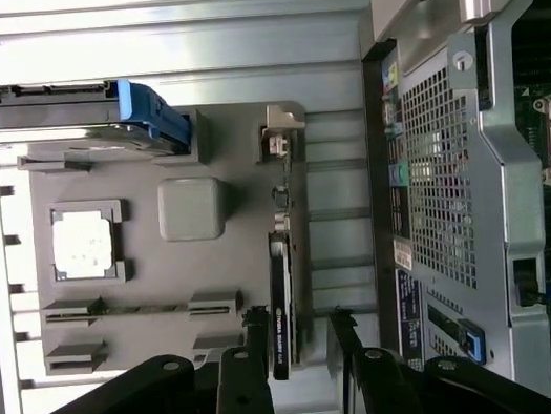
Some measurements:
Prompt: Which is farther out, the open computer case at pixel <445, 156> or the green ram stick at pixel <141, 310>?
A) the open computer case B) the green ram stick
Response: B

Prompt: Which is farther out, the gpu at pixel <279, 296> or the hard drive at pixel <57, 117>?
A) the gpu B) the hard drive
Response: A

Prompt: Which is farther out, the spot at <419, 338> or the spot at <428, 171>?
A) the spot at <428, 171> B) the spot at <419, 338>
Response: B

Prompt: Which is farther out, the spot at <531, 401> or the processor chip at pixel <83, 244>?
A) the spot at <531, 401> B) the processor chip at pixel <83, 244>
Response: B

